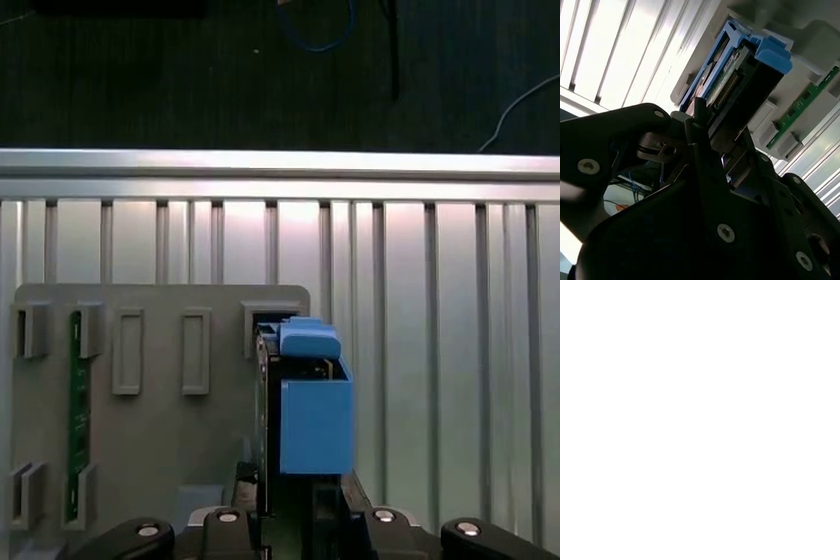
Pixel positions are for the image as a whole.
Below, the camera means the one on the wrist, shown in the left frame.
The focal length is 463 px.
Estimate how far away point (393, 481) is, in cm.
33.7
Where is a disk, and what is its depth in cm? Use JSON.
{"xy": [309, 408], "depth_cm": 11.7}
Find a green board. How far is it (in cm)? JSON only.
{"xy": [77, 408], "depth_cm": 29.9}
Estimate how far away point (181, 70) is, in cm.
116.6
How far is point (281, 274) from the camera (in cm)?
33.6
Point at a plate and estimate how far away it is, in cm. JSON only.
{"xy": [164, 443], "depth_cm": 31.8}
